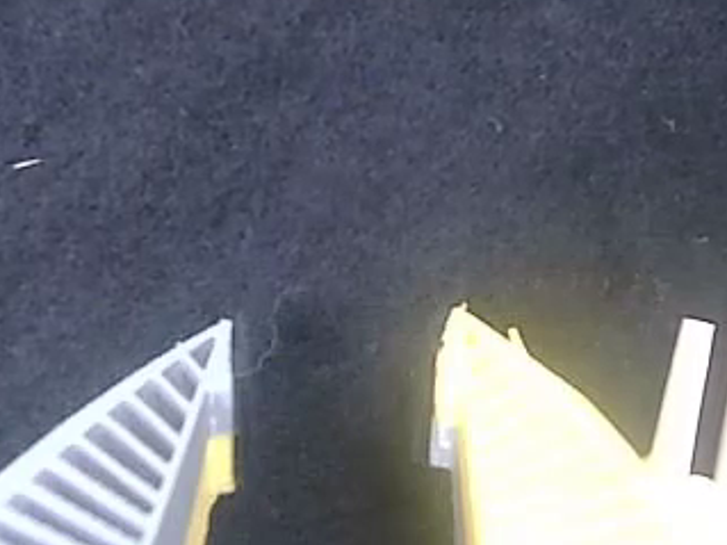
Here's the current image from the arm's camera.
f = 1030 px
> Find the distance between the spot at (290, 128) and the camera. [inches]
~5.3 in
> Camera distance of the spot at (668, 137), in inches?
~5.7 in
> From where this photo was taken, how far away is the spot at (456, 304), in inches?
~5.6 in
